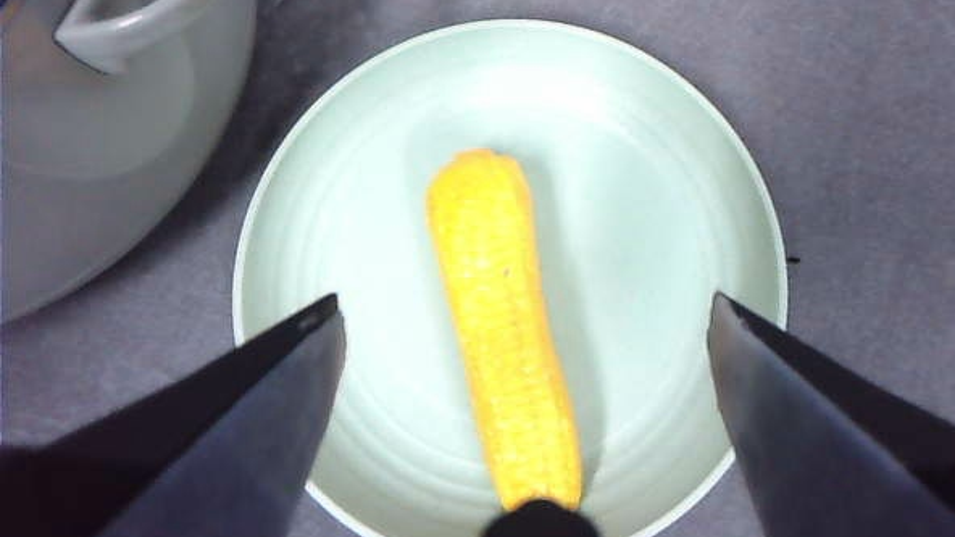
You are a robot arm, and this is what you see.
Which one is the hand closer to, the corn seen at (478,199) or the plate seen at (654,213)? corn
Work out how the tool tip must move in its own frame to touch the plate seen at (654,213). right by 2.0 inches; down by 1.9 inches; forward by 5.9 inches
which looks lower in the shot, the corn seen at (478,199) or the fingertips the fingertips
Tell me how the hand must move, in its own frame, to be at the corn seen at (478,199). left by 0.7 inches; down by 1.2 inches; forward by 4.8 inches
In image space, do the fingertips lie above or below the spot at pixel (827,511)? above
